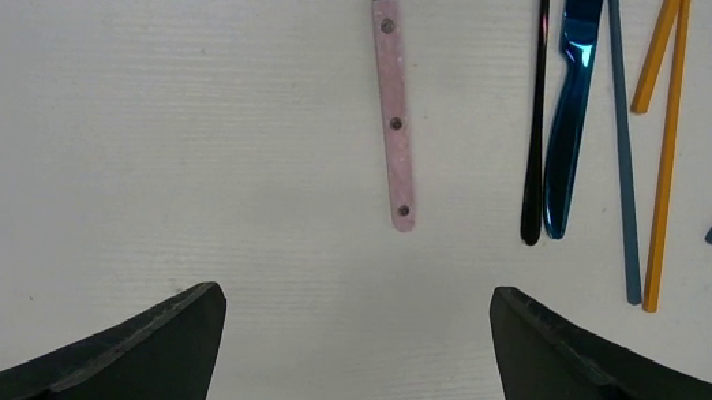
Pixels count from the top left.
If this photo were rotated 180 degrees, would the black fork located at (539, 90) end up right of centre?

No.

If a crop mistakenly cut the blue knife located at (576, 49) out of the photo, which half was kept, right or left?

Left.

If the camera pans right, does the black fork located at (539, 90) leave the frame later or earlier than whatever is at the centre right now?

Later.

